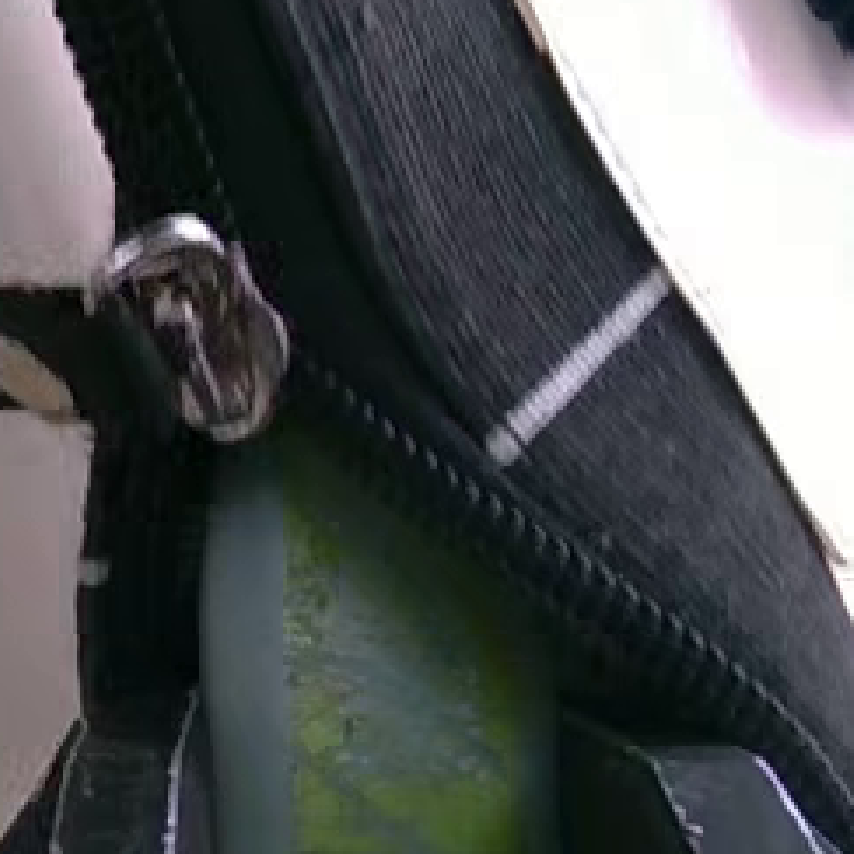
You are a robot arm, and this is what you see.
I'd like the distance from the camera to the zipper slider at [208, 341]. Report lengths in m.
0.085 m
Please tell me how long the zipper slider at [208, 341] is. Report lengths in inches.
0.6 in
